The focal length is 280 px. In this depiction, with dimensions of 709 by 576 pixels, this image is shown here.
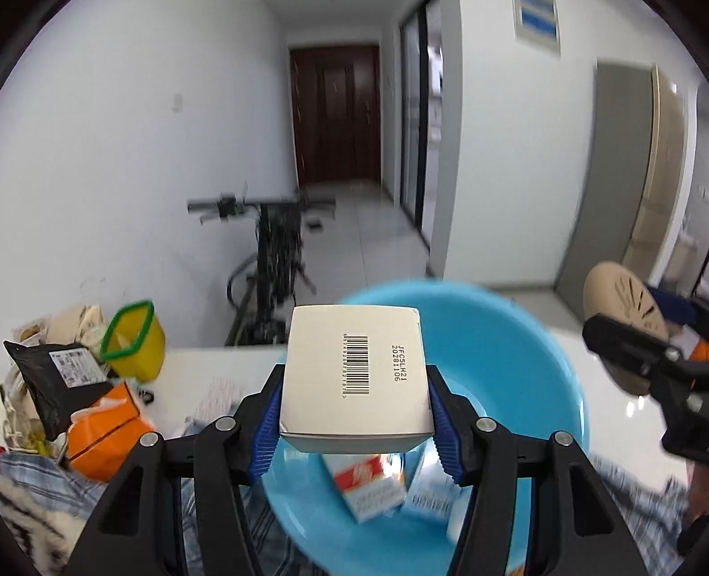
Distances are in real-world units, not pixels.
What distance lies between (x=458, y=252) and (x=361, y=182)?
2.802 m

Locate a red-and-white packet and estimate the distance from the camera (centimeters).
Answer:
(371,487), 21.4 centimeters

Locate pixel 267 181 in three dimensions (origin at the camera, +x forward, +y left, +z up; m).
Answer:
(2.303, 0.786, 0.971)

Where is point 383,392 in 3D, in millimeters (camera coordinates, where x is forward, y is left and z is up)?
(98, -11, -39)

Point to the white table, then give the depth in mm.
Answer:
[198, 368], 402 mm

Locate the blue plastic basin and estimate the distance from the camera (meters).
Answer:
[527, 354], 0.253 meters

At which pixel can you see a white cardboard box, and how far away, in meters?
[356, 372], 0.103 meters

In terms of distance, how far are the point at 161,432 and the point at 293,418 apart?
375 mm

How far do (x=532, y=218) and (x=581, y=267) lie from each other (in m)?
0.515

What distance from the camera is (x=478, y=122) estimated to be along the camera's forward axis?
1102 millimetres

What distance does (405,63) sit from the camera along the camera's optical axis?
6.838 feet

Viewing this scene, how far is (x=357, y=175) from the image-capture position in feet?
12.732

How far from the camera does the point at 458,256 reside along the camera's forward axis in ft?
5.170

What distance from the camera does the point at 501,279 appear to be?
168.4cm

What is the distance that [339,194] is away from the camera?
361.1 centimetres

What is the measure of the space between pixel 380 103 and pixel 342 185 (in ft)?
4.533

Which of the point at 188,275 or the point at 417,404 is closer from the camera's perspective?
the point at 417,404

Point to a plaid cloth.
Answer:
(626, 511)

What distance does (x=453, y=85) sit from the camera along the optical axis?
3.528 ft

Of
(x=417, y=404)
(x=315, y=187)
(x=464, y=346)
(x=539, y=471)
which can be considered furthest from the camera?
(x=315, y=187)

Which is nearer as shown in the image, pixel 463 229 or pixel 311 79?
pixel 463 229

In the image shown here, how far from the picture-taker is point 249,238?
6.046 ft

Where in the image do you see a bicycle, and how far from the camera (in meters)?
[270, 246], 0.896 meters
